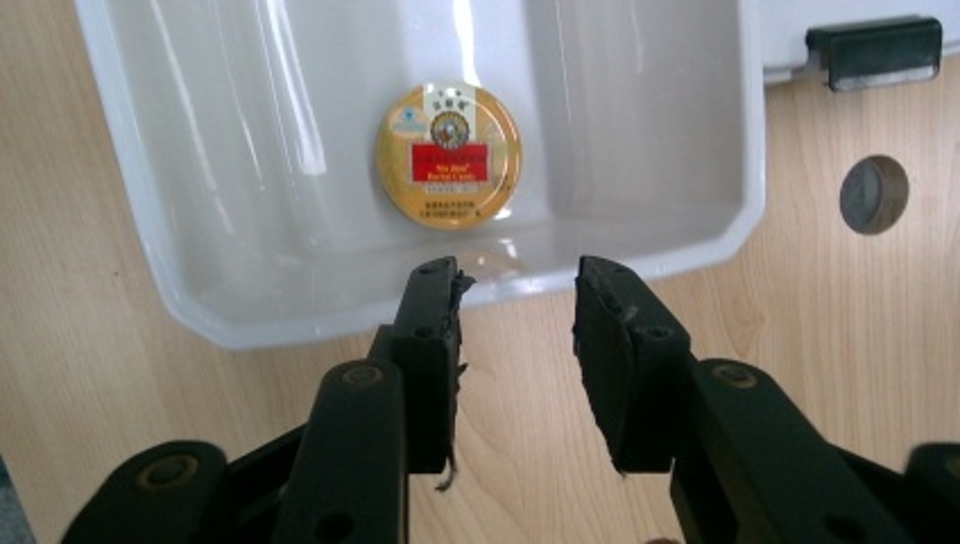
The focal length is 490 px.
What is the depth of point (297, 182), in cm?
24.7
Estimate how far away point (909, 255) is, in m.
0.32
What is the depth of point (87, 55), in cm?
22.4
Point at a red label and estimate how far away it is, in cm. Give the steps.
Location: (442, 166)
Opposite edges: (413, 163), (487, 163)
Size in the image = 487 - 413 = 74 px
Real size: about 3.5 cm
Depth = focal length * real size / size in the image = 490 * 3.5 / 74 = 23.2 cm
